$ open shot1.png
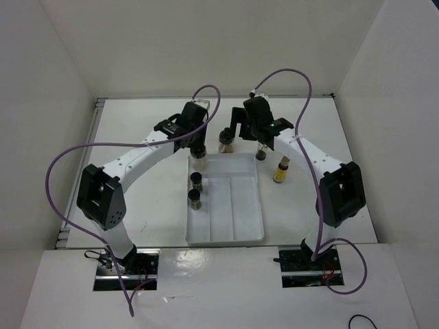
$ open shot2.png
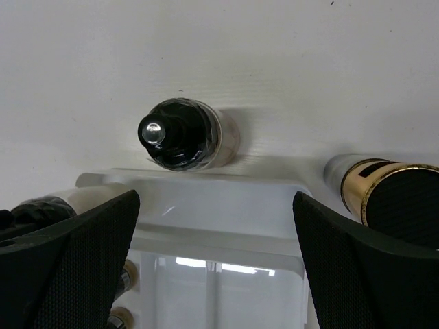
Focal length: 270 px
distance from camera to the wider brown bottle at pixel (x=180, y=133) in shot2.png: 0.191 m.
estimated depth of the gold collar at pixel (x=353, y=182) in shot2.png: 0.148 m.
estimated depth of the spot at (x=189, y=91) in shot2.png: 0.317 m.
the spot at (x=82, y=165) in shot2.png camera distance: 0.361 m.
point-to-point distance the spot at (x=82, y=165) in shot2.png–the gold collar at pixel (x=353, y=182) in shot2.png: 0.340 m.
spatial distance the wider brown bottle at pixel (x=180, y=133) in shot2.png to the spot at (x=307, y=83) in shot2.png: 0.163 m.
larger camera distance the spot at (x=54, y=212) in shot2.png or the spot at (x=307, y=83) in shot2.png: The spot at (x=307, y=83) in shot2.png.
